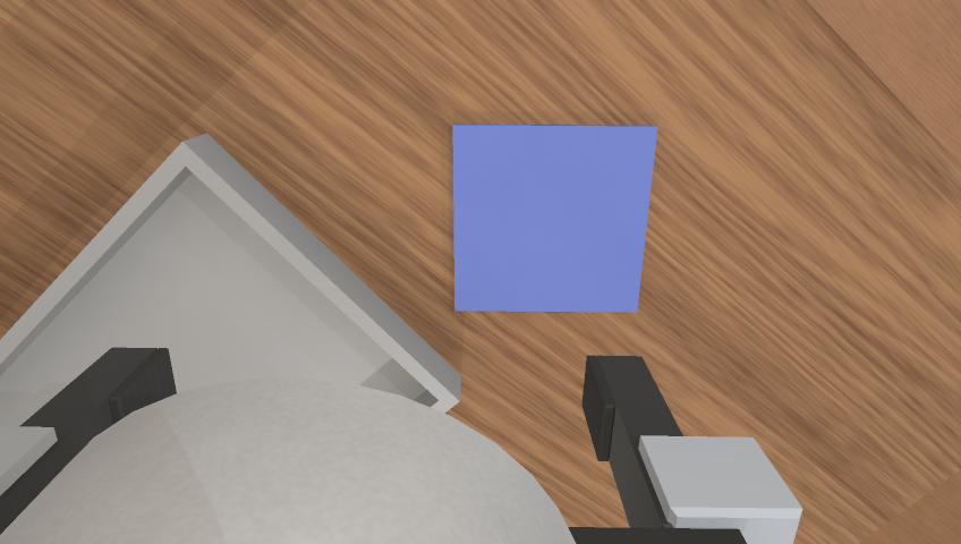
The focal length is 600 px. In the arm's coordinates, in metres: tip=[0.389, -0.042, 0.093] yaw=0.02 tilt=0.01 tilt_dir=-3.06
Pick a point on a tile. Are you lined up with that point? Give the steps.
Tile: pixel (551, 217)
Spot straight below the gripper: (435, 197)
Offset right in the image ≈ 0.060 m
Offset up in the image ≈ -0.008 m
Image right, in the arm's axes = (cos(yaw), sin(yaw)) = (cos(0.02), sin(0.02)) = (1.000, 0.020)
Image up, in the arm's axes = (-sin(yaw), cos(yaw)) = (-0.020, 1.000)
Move = offset right × image right + offset up × image up = 0.060 × (1.000, 0.020) + (-0.008) × (-0.020, 1.000) = (0.060, -0.007) m
Target = tip + move = (0.389, -0.042) + (0.060, -0.007) = (0.449, -0.049) m
Length of the move = √(0.060² + (-0.007)²) = 0.060 m
Lined up (within 0.02 m)? 0.060 ≥ 0.02, so no
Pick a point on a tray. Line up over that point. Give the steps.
Tray: pixel (214, 298)
Spot straight below the gripper: (435, 197)
Offset right in the image ≈ -0.118 m
Offset up in the image ≈ -0.058 m
Image right, in the arm's axes = (cos(yaw), sin(yaw)) = (cos(0.02), sin(0.02)) = (1.000, 0.020)
Image up, in the arm's axes = (-sin(yaw), cos(yaw)) = (-0.020, 1.000)
Move = offset right × image right + offset up × image up = -0.118 × (1.000, 0.020) + (-0.058) × (-0.020, 1.000) = (-0.117, -0.060) m
Target = tip + move = (0.389, -0.042) + (-0.117, -0.060) = (0.272, -0.102) m
Length of the move = √((-0.117)² + (-0.060)²) = 0.131 m
Already lined up (within 0.02 m)? 0.131 ≥ 0.02, so no
